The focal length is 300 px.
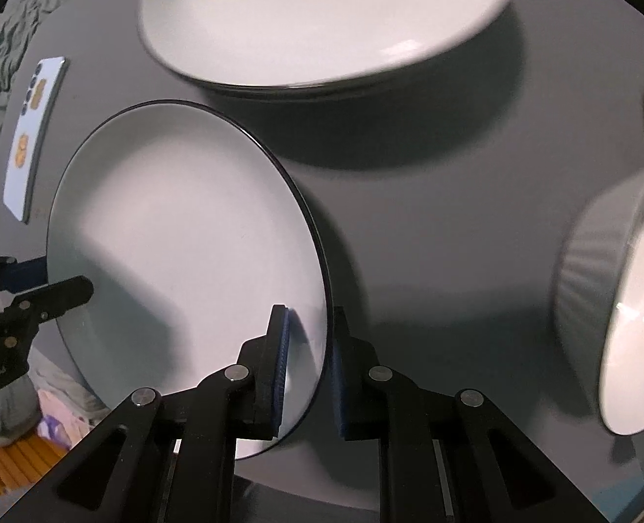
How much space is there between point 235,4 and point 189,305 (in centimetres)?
15.1

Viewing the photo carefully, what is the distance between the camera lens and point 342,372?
0.081m

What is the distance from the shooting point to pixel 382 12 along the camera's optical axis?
94mm

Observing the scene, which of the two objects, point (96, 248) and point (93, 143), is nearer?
point (93, 143)

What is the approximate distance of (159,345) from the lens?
0.136 m

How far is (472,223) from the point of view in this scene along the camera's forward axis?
114 mm

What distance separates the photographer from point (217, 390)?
2.69 inches

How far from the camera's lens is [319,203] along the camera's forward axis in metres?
0.125

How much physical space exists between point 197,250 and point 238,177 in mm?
39

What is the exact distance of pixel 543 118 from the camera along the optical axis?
9.9 centimetres

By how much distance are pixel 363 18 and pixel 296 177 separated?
7.8 cm

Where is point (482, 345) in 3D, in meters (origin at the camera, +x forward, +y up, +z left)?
(0.121, -0.039, -0.073)

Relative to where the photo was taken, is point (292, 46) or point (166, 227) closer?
point (292, 46)

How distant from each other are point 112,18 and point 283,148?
0.198m

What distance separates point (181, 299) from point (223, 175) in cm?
6.2

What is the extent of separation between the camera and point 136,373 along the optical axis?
0.448ft

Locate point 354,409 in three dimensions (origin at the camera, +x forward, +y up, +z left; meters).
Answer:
(0.069, -0.037, -0.008)

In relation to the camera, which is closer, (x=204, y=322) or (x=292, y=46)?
(x=292, y=46)

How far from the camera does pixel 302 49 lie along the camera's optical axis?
0.103 metres

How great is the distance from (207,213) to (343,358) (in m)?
0.081

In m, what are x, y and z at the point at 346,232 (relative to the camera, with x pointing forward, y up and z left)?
(0.125, 0.012, -0.010)
